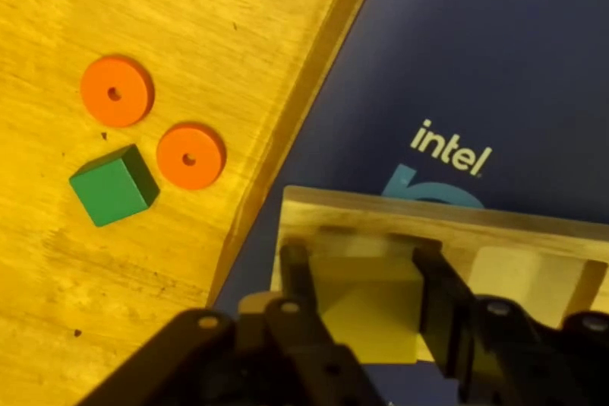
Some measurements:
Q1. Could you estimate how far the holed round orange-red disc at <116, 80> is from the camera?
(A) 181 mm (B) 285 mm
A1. B

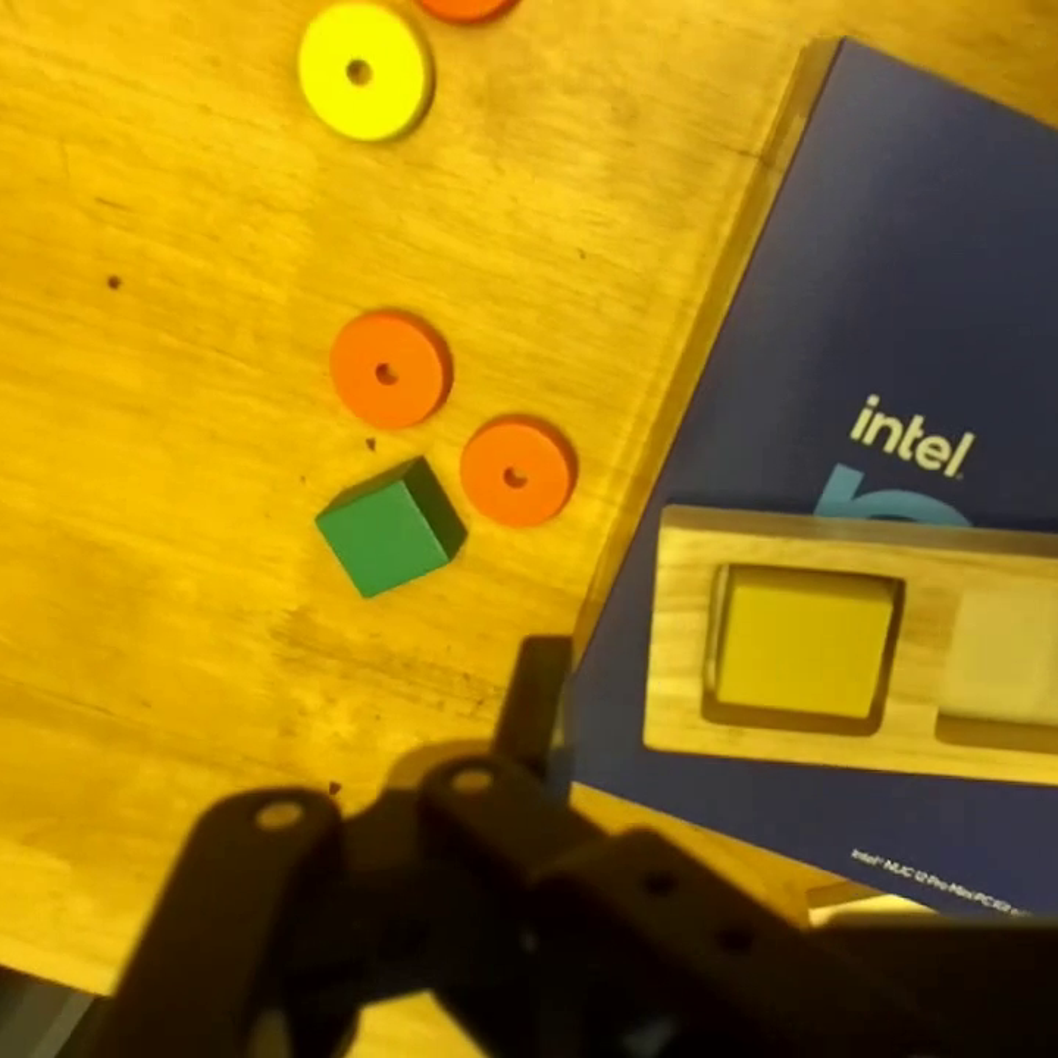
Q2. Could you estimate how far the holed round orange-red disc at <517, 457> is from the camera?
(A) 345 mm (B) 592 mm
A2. A

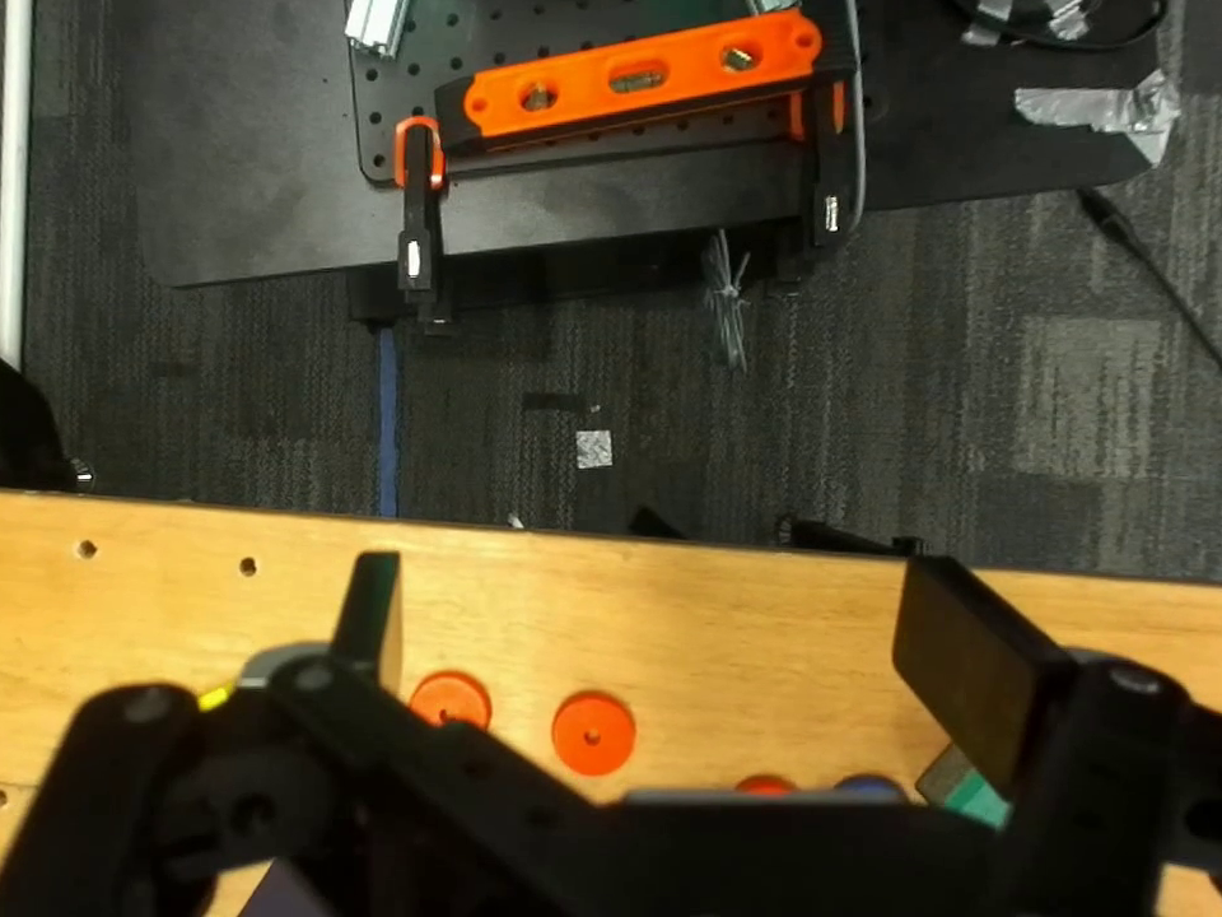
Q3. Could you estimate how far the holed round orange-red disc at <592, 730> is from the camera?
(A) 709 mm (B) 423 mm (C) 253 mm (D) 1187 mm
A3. B

